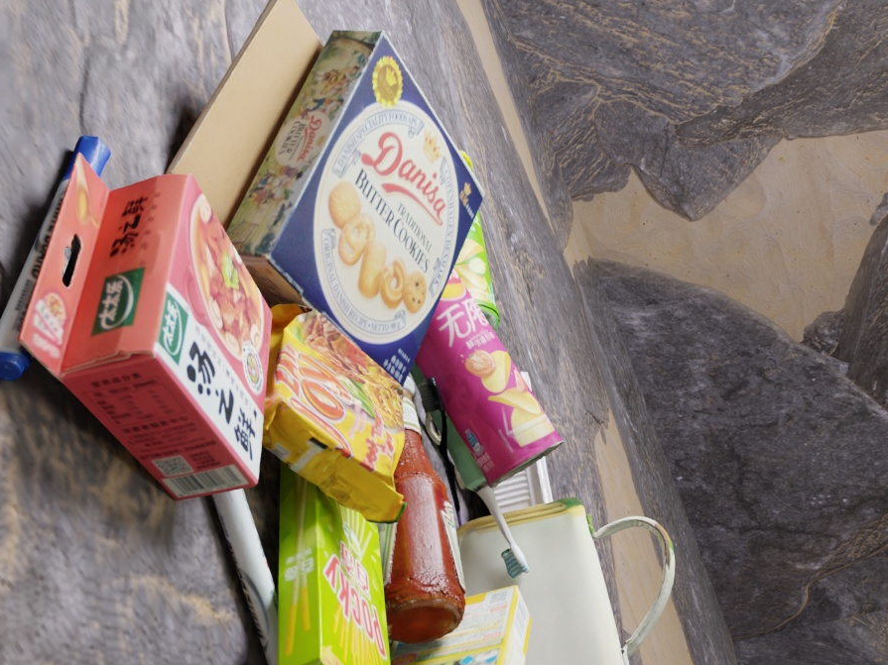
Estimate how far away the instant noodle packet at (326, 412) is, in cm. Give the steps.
Edge pixels: (275, 307), (396, 520)
Actual size ≈ 14.1 cm
Size in the image = √((396 − 275)² + (520 − 307)²) = 245 px
Focal length ≈ 910 px
Distance = focal length × actual size / size in the image = 910 × 14.1 / 245 = 52.4 cm
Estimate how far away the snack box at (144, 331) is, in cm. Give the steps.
Edge pixels: (174, 175), (176, 500)
Actual size ≈ 14.8 cm
Size in the image = √((176 − 174)² + (500 − 175)²) = 325 px
Distance = focal length × actual size / size in the image = 910 × 14.8 / 325 = 41.4 cm
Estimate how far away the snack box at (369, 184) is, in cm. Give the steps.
Edge pixels: (397, 52), (270, 295)
Actual size ≈ 18.9 cm
Size in the image = √((397 − 270)² + (295 − 52)²) = 274 px
Distance = focal length × actual size / size in the image = 910 × 18.9 / 274 = 62.8 cm
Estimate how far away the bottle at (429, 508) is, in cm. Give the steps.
Edge pixels: (408, 388), (407, 643)
Actual size ≈ 17.7 cm
Size in the image = √((408 − 407)² + (643 − 388)²) = 255 px
Distance = focal length × actual size / size in the image = 910 × 17.7 / 255 = 63.2 cm
